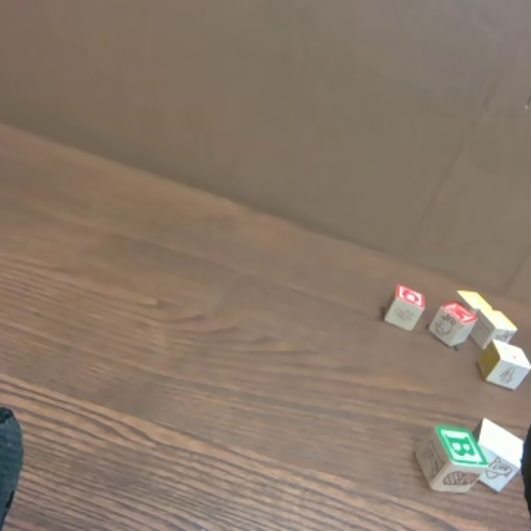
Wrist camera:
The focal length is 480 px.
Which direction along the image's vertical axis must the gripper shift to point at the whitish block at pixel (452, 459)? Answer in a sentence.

The answer is down.

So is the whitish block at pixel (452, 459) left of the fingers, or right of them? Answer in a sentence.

It's right for the whitish block at pixel (452, 459).

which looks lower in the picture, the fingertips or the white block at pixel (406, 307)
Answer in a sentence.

In the picture, the fingertips appear lower than the white block at pixel (406, 307).

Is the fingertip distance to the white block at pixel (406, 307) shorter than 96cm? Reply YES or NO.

YES

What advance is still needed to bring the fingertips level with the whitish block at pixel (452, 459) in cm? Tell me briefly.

15.0cm or so.

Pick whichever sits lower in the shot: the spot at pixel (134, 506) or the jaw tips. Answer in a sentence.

The spot at pixel (134, 506) is lower in the shot.

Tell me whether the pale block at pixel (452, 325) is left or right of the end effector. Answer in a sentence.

It's right for the pale block at pixel (452, 325).

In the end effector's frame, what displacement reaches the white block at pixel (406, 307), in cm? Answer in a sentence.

It's 13.8cm right, 17.2cm down and 33.5cm forward.

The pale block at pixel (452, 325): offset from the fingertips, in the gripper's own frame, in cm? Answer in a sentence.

You'd move 18.5cm right, 19.0cm down and 33.1cm forward.

